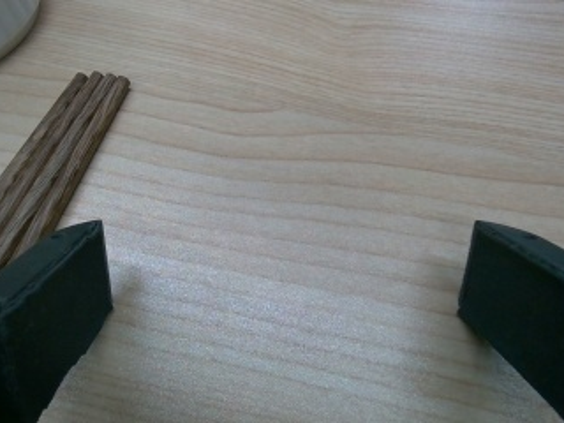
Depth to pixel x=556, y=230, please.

Pixel x=556, y=230 is at a depth of 4.5 inches.

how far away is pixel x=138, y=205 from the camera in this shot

The camera's distance to pixel x=138, y=205 comes out to 4.3 inches.

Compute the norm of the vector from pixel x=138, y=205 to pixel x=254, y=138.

Taking depth into account, pixel x=138, y=205 and pixel x=254, y=138 are 1.6 inches apart.

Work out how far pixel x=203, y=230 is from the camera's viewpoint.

As far as I can tell, pixel x=203, y=230 is 4.2 inches from the camera.

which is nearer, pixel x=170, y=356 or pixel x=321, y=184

From the camera's viewpoint, the closer of pixel x=170, y=356 and pixel x=321, y=184 is pixel x=170, y=356.

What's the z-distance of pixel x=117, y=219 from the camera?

From the lens, pixel x=117, y=219 is about 4.2 inches away.

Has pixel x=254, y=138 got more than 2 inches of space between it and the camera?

yes

